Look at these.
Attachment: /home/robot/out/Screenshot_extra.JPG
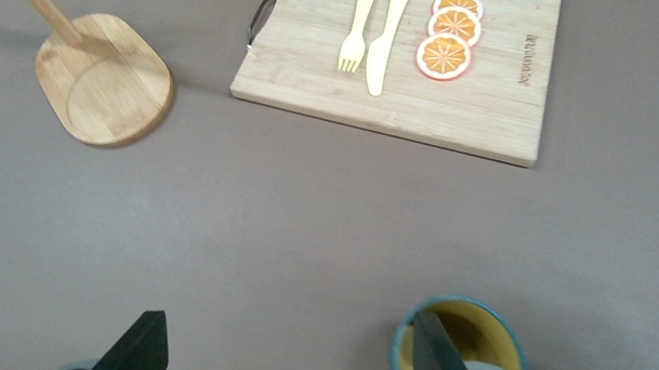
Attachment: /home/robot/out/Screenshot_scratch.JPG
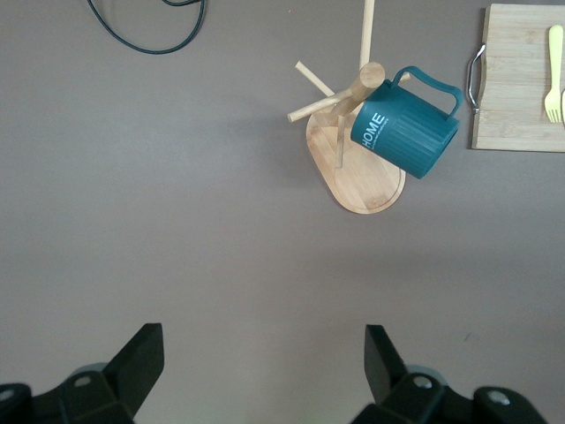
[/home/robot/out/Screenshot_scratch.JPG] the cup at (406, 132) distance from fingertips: 29.1 centimeters
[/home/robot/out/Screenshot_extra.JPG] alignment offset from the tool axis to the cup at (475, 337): right 12.4 centimeters, then down 6.3 centimeters
